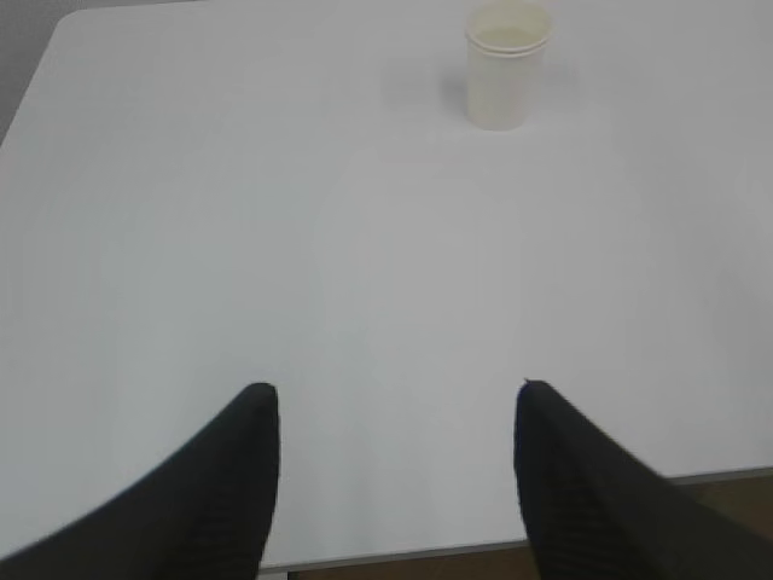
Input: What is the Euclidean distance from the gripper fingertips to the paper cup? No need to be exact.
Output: 34 centimeters
